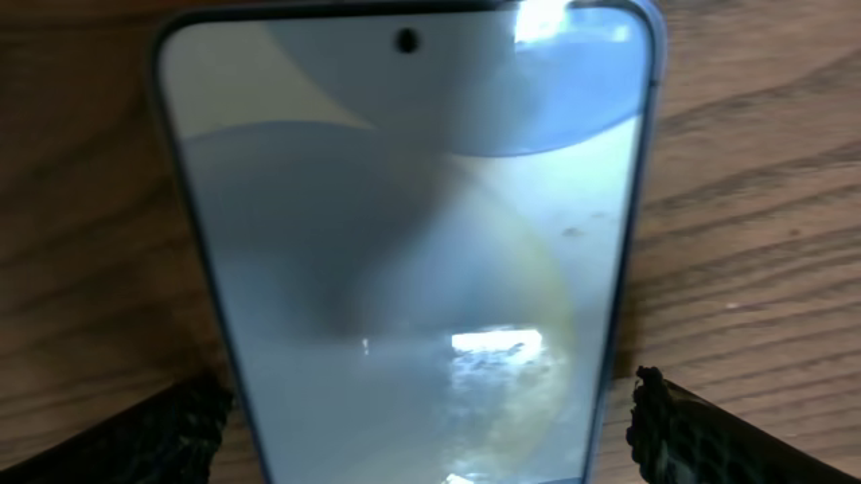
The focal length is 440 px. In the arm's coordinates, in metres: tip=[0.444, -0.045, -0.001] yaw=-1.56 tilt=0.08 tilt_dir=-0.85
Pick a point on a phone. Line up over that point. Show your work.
Phone: at (408, 136)
Where the gripper would land: (427, 397)
Error right in the picture ≈ -0.004 m
Error up in the picture ≈ 0.057 m
Picture right, in the arm's axes = (cos(yaw), sin(yaw)) = (cos(-1.56), sin(-1.56)) = (0.011, -1.000)
Picture up, in the arm's axes = (-sin(yaw), cos(yaw)) = (1.000, 0.011)
Move = error right * picture right + error up * picture up = -0.004 * (0.011, -1.000) + 0.057 * (1.000, 0.011) = (0.057, 0.005) m
Goal = tip + move = (0.444, -0.045) + (0.057, 0.005) = (0.501, -0.040) m
Length of the move = sqrt(0.057^2 + 0.005^2) = 0.057 m
Lined up to begin with (within 0.02 m)? 0.057 >= 0.02, so no
